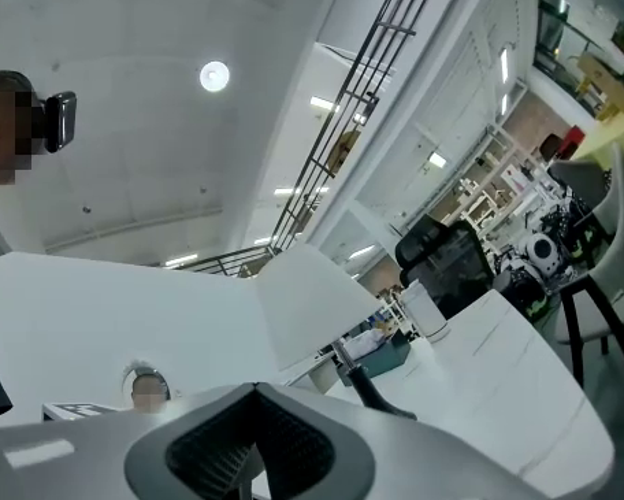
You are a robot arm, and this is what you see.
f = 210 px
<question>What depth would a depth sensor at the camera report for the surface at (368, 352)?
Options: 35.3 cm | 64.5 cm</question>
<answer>64.5 cm</answer>
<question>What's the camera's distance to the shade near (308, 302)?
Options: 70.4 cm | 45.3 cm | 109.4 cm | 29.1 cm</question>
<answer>29.1 cm</answer>
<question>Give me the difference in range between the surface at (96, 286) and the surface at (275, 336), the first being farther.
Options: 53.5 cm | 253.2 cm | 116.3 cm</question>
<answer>116.3 cm</answer>
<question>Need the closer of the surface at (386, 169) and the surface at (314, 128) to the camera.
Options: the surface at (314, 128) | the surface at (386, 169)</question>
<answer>the surface at (386, 169)</answer>
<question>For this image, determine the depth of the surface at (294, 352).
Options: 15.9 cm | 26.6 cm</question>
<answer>26.6 cm</answer>
